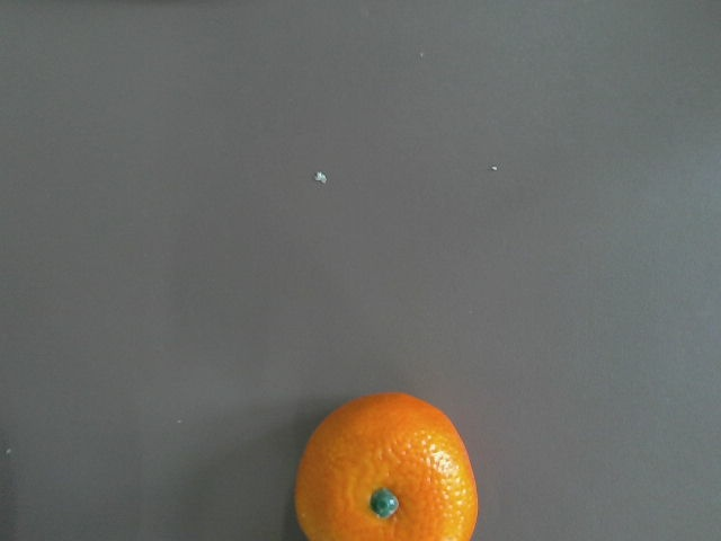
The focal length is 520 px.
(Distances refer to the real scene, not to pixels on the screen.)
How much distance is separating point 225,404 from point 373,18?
0.673ft

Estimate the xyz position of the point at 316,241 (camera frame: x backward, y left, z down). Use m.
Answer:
(-0.255, 0.022, -0.013)

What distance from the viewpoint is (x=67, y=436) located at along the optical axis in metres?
0.256

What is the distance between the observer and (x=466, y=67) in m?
0.257

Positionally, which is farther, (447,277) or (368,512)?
(447,277)

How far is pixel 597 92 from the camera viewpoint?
0.249 meters

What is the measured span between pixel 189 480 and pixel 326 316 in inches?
4.00

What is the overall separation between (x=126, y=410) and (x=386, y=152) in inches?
7.07

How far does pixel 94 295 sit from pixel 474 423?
0.646 feet

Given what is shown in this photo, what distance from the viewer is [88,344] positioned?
0.260 metres

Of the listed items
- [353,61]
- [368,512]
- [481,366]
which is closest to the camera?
[368,512]

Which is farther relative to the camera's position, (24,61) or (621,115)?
(24,61)

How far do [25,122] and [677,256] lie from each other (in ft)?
1.095

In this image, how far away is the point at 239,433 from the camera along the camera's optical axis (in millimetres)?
249

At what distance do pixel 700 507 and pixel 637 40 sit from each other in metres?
0.217

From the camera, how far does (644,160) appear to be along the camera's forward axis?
0.801 feet

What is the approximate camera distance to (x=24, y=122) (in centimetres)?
27.6

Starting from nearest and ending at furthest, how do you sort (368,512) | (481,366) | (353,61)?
(368,512), (481,366), (353,61)

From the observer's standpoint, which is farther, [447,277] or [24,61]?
[24,61]

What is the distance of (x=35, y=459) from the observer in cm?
25.6

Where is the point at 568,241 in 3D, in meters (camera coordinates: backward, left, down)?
(-0.244, -0.097, -0.013)

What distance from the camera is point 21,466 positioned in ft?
0.841

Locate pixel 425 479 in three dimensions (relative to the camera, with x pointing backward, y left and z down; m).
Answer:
(-0.184, -0.022, 0.074)
